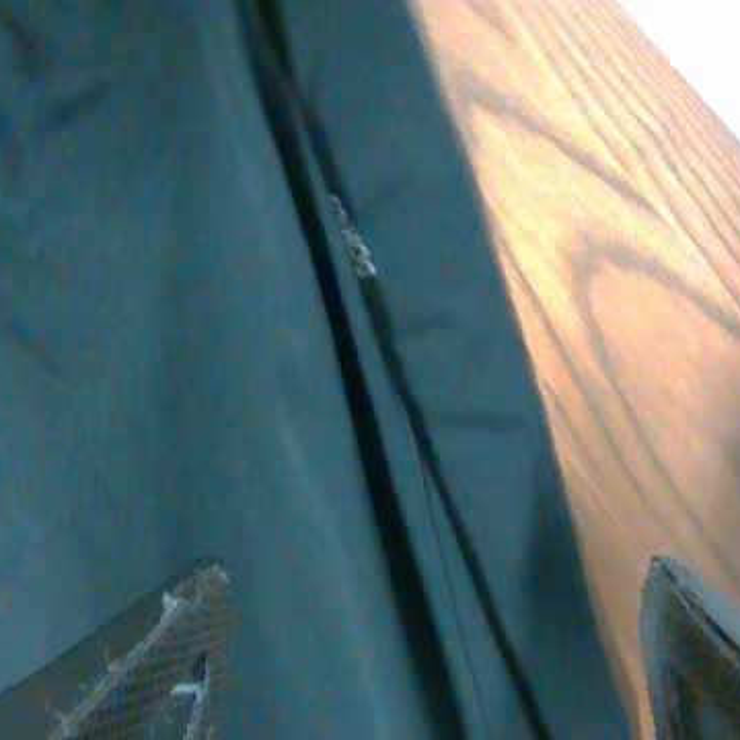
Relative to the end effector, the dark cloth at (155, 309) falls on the left.
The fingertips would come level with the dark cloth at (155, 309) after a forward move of 0.158m.
